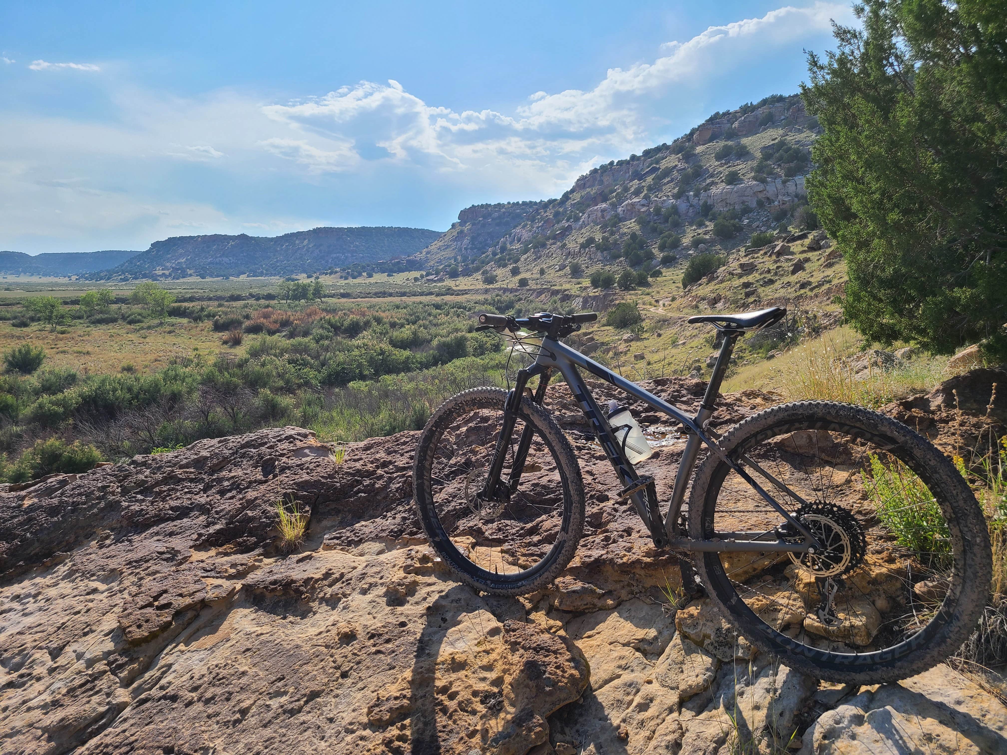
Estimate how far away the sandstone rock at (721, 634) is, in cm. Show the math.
Opposite edges: (692, 600), (750, 660)
True span ≈ 37.2 cm
Apparent span = √((750 - 692)² + (660 - 600)²) = 83 px
Focal length ≈ 530 px
Distance = focal length × true span / apparent span = 530 × 37.2 / 83 = 237.5 cm
